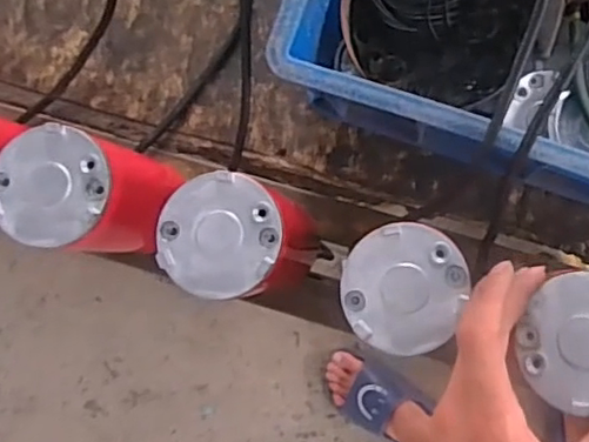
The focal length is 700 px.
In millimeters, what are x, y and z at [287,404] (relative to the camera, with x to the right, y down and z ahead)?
(-10, 363, 1434)

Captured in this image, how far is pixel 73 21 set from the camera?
0.65m

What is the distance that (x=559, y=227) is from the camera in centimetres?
56.7

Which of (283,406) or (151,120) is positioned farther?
(283,406)

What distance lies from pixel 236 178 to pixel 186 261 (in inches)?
2.30

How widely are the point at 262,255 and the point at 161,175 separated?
210 mm

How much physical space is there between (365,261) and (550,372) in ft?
0.40

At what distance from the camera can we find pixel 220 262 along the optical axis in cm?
43.0

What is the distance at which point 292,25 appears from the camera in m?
0.46

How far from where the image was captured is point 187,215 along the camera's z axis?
437mm

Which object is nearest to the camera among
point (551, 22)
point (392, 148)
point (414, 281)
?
point (414, 281)

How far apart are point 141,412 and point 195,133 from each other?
3.294 feet

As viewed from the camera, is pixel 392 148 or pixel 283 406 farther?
pixel 283 406

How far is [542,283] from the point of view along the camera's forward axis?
38.4cm

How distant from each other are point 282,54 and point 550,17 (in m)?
0.21

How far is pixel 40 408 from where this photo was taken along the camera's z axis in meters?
1.53

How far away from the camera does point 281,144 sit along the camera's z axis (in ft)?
1.99

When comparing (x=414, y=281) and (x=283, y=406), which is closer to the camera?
(x=414, y=281)

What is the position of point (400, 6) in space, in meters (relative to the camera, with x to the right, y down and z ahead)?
(0.086, -0.175, 0.548)

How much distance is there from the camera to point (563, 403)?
1.206ft

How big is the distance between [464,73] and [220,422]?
109.6 centimetres

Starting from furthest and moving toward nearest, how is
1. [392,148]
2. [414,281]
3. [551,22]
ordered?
[392,148], [551,22], [414,281]

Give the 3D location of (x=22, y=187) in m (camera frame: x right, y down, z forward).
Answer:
(-0.169, -0.022, 0.462)
